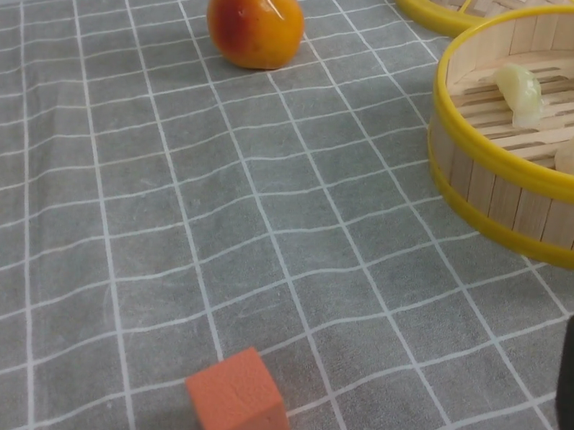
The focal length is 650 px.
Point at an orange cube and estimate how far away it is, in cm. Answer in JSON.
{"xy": [236, 398], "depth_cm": 29.4}
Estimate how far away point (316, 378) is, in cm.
33.9
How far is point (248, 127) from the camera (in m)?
0.498
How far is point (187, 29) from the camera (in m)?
0.609
